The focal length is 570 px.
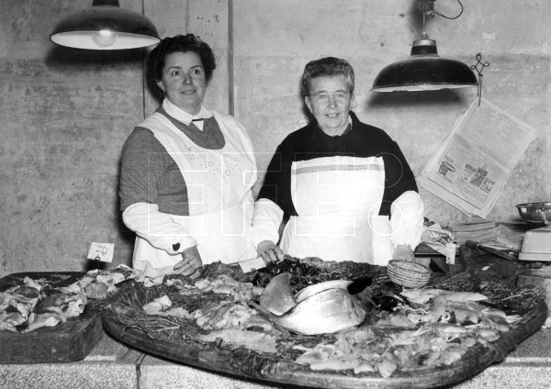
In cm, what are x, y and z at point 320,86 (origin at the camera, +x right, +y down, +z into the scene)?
(26, -62, 327)

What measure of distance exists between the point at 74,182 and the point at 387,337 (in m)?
3.53

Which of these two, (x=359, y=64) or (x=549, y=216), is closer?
(x=549, y=216)

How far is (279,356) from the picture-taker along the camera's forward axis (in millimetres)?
1811

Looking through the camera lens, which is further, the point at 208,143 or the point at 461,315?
the point at 208,143

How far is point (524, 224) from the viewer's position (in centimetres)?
452

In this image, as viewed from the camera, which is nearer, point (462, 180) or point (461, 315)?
point (461, 315)

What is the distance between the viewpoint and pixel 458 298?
227cm

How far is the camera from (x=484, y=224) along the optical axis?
14.0 feet

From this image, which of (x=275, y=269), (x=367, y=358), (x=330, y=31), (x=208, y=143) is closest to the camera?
(x=367, y=358)

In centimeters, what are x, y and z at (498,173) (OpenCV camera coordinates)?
(182, -17, 464)

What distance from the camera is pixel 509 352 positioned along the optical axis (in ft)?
6.70

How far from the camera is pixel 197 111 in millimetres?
3465

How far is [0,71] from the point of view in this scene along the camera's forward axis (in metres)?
4.68

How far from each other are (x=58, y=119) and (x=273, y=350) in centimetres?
354

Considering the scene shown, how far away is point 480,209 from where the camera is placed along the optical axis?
4.67 meters

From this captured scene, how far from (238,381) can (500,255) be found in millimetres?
2163

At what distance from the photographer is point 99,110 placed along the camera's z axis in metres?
4.66

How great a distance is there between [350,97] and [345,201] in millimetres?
622

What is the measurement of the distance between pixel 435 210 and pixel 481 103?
3.13 ft

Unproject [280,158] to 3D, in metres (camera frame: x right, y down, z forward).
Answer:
(0.03, -0.23, 3.59)

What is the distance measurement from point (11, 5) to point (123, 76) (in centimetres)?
109

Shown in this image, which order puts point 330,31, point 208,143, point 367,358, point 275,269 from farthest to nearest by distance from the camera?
point 330,31 → point 208,143 → point 275,269 → point 367,358
